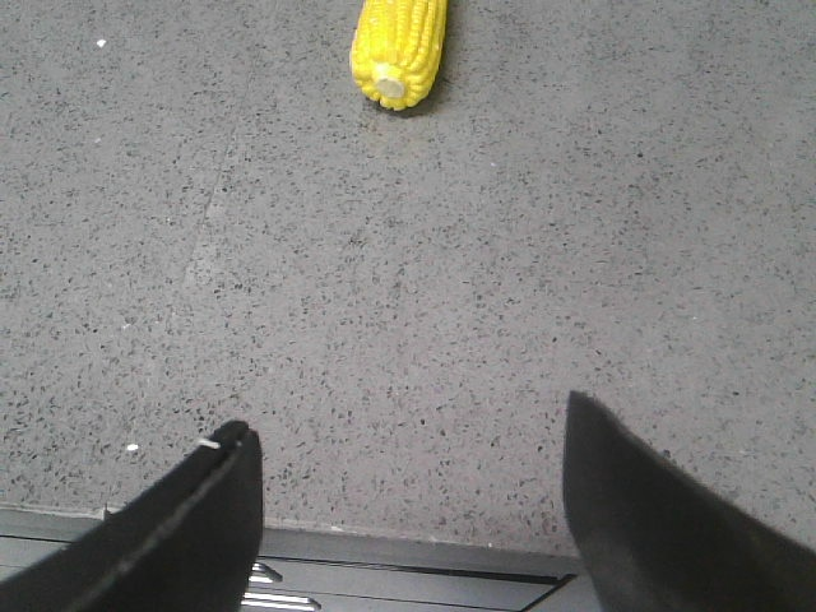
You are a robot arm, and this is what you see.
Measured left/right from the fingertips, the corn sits 1.0 cm left.
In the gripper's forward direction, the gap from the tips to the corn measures 27.5 cm.
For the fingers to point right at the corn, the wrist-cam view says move up.
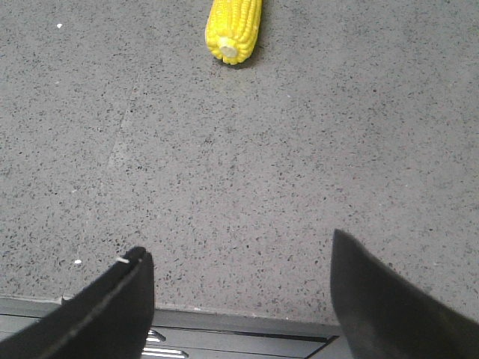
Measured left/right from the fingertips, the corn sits 1.0 cm left.
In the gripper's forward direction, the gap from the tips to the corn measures 28.0 cm.
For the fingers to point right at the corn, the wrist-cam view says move up.
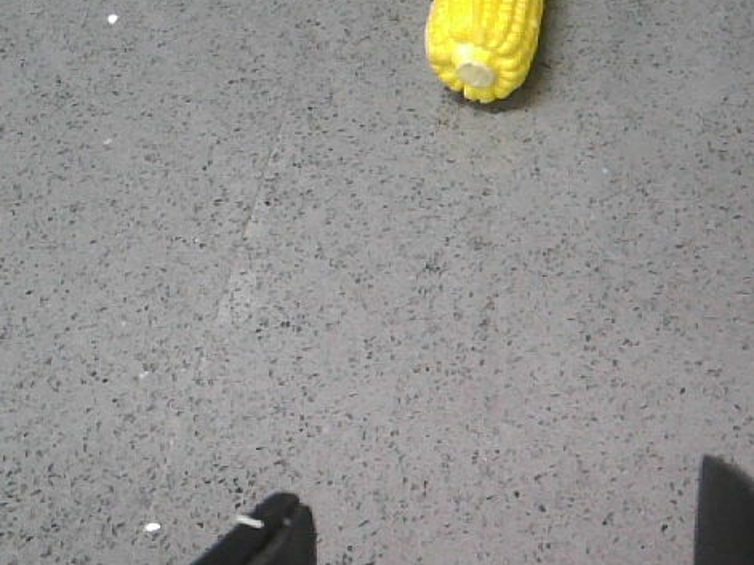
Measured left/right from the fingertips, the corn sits 1.0 cm left.
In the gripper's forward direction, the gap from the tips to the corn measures 28.0 cm.
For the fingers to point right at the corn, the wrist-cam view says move up.
